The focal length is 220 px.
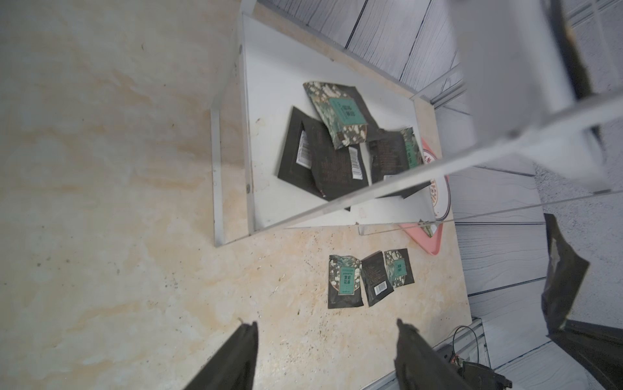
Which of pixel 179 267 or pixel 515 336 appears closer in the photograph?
pixel 179 267

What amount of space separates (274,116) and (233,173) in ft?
0.525

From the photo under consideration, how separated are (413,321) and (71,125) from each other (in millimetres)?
660

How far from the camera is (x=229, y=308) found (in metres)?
0.299

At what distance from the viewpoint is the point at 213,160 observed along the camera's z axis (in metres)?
0.324

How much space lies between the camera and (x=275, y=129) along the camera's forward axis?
0.207 m

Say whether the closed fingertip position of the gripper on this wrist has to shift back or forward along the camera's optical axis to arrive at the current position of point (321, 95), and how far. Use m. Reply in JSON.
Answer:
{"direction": "forward", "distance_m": 0.146}

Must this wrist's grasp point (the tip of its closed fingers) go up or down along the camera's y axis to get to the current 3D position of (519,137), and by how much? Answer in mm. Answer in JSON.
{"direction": "up", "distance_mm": 64}

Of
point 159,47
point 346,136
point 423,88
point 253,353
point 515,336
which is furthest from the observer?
point 423,88

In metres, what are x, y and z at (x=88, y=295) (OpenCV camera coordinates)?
(-0.241, 0.086, 0.227)

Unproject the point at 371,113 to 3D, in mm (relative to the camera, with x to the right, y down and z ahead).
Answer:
(71, -116, 293)

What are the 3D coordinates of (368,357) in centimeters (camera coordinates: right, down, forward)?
(9.4, 26.9, 41.9)

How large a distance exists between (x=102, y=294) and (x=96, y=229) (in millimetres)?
66

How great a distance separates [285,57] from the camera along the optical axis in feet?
0.749

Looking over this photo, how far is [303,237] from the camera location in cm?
38.6

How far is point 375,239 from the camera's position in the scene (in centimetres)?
49.2

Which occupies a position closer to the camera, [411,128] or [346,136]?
[346,136]

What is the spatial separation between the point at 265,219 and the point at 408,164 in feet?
0.741

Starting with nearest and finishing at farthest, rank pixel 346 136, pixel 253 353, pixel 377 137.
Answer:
pixel 253 353, pixel 346 136, pixel 377 137

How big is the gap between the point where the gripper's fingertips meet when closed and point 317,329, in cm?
30.8

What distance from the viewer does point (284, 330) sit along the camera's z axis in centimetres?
33.6

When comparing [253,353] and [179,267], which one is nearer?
[253,353]

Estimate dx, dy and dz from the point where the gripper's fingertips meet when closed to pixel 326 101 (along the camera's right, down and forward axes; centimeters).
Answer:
(0.8, -15.9, 14.5)

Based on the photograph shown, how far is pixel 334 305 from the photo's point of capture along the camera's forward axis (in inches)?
15.50

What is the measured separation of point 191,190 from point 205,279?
0.376 ft

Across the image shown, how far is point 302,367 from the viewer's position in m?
0.342

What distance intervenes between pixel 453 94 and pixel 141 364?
3.265 ft
